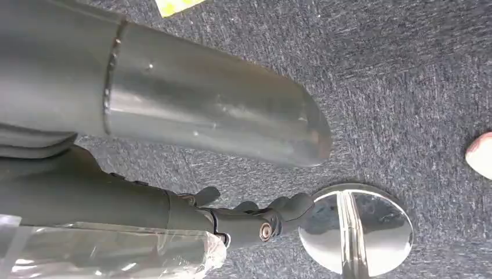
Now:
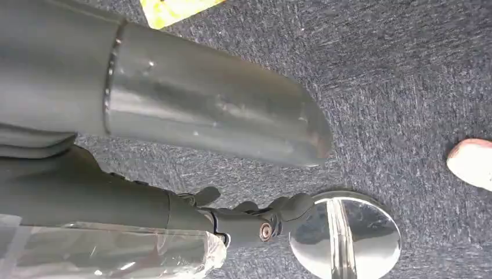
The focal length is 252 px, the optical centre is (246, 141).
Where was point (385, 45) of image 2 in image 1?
[406, 32]
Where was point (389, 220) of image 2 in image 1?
[402, 214]
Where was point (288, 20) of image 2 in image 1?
[303, 6]
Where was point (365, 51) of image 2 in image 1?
[384, 39]
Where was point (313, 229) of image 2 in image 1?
[323, 220]
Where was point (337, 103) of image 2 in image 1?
[353, 93]
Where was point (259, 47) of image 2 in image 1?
[272, 34]
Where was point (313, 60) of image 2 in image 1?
[328, 48]
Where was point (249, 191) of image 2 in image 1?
[258, 182]
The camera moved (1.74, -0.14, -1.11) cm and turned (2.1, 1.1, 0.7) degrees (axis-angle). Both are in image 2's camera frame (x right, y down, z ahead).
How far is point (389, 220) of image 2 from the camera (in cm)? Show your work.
Match in image 1: (402, 214)
Lens distortion: small
Corrected for the turn = (402, 214) rotated by (-2.1, -1.1, -0.7) degrees = (398, 221)
Shift in x = 398 - 389 = 9 px, too small to triangulate
Depth ≈ 69.6 cm
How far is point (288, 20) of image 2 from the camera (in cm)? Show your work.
Match in image 1: (303, 6)
Lens distortion: small
Corrected for the turn = (303, 6) rotated by (-2.1, -1.1, -0.7) degrees = (295, 18)
Shift in x = 295 - 288 = 7 px, too small to triangulate
Depth ≈ 60.1 cm
